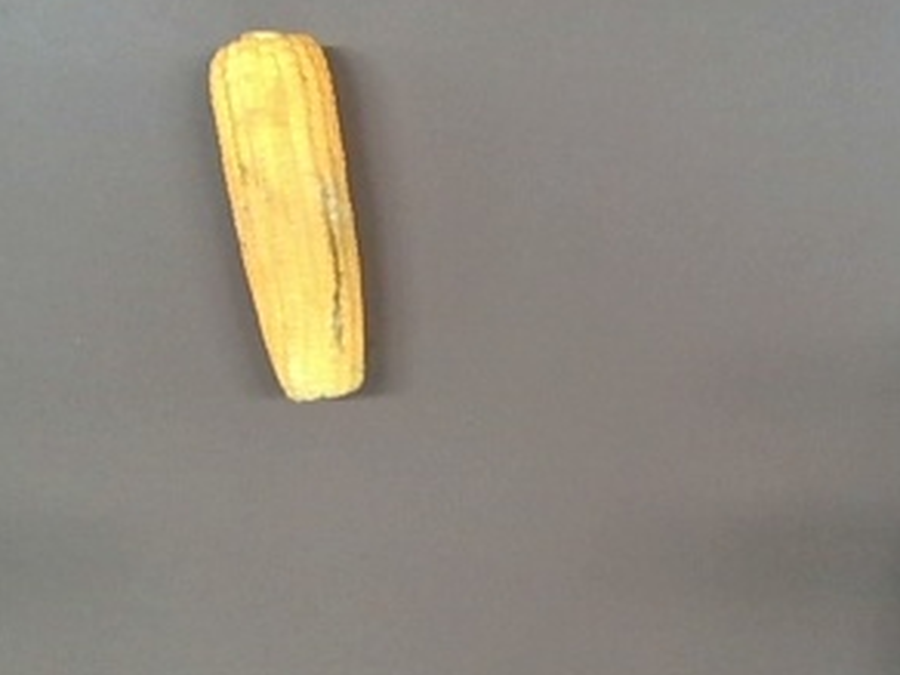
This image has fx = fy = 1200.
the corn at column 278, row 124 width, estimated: 4.7 cm
